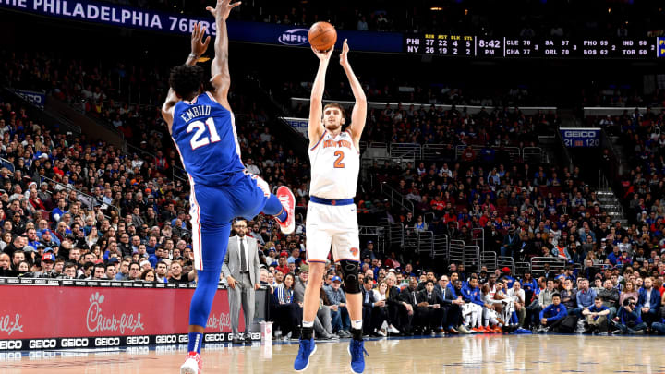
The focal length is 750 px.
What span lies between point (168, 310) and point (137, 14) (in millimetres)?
16498

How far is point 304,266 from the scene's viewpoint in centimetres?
1758

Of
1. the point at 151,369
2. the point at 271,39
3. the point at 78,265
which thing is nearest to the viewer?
the point at 151,369

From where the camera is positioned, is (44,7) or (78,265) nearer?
(78,265)

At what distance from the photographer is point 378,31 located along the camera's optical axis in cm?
3145

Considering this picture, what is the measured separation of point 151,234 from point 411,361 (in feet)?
28.7

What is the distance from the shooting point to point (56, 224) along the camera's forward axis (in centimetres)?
1548

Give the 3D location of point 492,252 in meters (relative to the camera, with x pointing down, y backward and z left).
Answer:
(2.09, -23.81, -5.11)

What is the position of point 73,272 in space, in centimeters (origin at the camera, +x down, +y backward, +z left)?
(140, -1220, 423)

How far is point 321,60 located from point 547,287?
1414cm

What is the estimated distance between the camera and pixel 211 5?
1216 inches

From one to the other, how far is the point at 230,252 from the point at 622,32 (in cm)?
2461

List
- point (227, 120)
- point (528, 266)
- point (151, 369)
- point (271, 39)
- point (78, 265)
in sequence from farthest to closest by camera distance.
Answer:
point (271, 39) → point (528, 266) → point (78, 265) → point (151, 369) → point (227, 120)

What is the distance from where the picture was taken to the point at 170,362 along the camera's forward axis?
8750 millimetres

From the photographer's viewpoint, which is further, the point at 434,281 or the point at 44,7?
the point at 44,7

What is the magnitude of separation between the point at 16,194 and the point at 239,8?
57.1 feet

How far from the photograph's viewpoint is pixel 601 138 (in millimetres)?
32594

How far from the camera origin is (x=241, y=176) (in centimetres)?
620

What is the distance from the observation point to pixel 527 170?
95.7ft

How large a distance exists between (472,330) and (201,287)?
13.6 m

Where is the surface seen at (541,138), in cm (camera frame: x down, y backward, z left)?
(-216, -3297, -923)

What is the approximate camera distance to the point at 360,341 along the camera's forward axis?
24.2 feet

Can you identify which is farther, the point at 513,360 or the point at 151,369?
the point at 513,360
